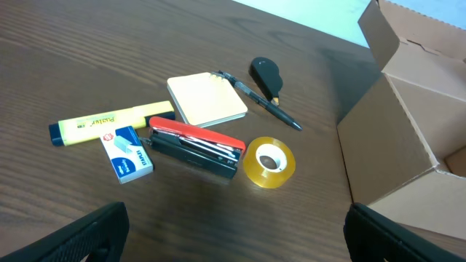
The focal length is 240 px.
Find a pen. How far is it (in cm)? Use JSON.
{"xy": [275, 111], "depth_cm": 32.3}
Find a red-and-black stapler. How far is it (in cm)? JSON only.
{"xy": [202, 148], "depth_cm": 24.2}
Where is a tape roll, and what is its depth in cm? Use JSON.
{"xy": [267, 148], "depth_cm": 26.6}
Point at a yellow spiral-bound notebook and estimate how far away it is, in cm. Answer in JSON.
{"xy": [209, 102], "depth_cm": 29.4}
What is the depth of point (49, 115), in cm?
23.6
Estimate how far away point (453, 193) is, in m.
0.214
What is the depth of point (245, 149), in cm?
27.7
